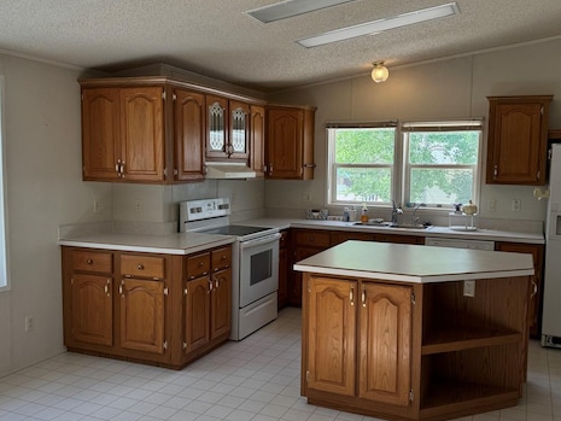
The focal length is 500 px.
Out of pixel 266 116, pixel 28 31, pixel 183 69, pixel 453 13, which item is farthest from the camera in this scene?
pixel 266 116

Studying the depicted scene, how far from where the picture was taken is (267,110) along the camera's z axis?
5491 millimetres

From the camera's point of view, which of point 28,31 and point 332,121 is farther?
point 332,121

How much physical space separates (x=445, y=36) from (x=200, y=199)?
2.64 metres

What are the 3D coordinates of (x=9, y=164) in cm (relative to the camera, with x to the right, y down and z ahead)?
(-188, -32, 357)

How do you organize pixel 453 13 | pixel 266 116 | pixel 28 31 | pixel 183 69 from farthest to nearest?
pixel 266 116
pixel 183 69
pixel 453 13
pixel 28 31

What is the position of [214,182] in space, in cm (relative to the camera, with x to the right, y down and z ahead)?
(-65, -27, 500)

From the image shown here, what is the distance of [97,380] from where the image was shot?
357 centimetres

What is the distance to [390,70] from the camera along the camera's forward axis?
17.7 ft

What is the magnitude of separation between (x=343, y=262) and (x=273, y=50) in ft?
6.60

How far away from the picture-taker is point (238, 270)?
4.29 meters

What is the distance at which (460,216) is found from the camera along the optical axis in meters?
5.13

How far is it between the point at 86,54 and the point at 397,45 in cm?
261

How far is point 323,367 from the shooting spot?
313cm

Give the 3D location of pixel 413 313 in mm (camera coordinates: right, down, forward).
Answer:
(760, 586, 2855)

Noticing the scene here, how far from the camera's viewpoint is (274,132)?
553 centimetres

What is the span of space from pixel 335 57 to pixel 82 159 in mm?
2415

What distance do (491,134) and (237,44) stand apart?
8.22 feet

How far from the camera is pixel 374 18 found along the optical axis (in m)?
3.65

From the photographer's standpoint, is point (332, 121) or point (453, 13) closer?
point (453, 13)

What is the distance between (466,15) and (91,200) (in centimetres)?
333

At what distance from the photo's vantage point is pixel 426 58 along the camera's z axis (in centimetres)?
514

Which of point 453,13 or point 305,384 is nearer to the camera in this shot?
point 305,384
